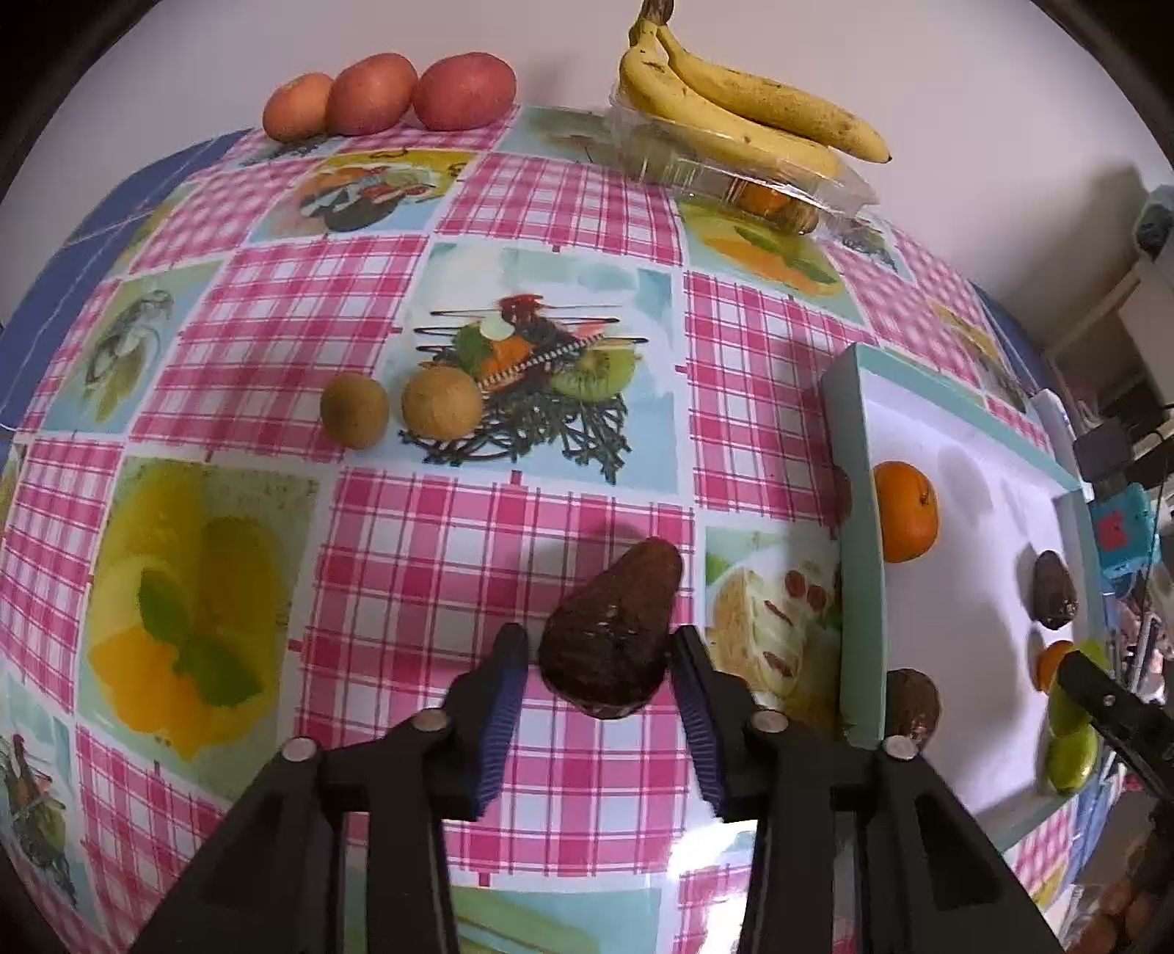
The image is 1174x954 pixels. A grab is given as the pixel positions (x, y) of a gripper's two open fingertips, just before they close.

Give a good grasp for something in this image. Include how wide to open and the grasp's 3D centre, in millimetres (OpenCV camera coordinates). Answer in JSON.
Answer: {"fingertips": [[333, 354], [392, 505]], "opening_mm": 71, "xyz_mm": [-81, -33, 137]}

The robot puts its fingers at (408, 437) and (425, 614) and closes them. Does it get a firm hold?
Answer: No

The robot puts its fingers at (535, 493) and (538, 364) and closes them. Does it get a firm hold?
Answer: No

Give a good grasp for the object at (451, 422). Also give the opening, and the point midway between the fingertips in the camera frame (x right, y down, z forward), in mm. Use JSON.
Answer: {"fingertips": [[435, 489], [455, 360]], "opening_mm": 52, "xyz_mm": [-50, -33, 143]}

